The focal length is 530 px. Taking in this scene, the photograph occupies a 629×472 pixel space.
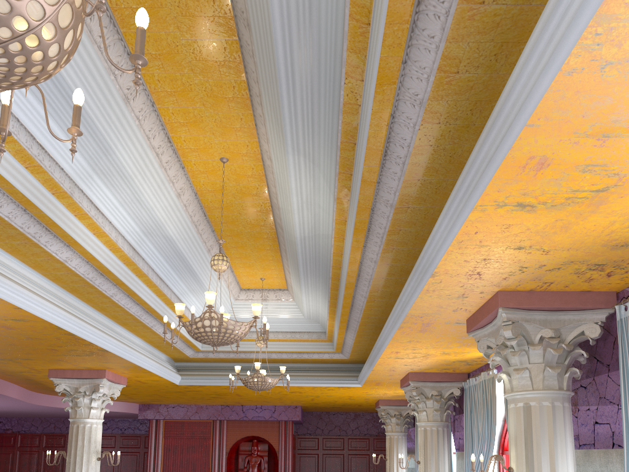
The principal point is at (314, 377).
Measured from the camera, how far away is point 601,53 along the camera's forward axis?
194 centimetres

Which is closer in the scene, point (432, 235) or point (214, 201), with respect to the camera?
point (432, 235)

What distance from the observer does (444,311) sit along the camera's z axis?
541cm

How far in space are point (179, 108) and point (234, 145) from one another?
2.38 feet

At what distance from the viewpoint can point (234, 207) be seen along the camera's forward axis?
6.84 m

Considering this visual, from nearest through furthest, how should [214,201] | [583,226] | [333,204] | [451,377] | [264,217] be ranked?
[583,226] < [333,204] < [214,201] < [264,217] < [451,377]

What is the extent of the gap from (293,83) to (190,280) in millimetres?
4788

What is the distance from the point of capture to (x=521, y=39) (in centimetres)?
258

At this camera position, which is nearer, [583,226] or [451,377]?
[583,226]

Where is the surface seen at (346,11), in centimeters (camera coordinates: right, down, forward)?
(17, -195, 281)

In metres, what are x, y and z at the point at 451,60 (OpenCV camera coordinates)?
(0.71, -1.64, 2.72)

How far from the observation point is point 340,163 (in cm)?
426

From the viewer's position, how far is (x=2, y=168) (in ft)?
13.4

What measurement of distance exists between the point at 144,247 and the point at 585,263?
16.6 feet

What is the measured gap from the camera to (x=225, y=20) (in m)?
3.89

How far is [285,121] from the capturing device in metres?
4.28

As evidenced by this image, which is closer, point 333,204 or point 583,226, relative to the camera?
point 583,226

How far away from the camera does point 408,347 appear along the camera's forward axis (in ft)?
23.8

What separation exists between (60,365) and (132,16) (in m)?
6.50

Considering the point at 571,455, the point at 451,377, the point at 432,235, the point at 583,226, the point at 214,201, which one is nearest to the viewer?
the point at 583,226

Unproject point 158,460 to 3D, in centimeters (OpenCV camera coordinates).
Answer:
(-483, 255, 1625)

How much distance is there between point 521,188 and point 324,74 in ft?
5.47

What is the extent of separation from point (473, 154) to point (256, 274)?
6880mm
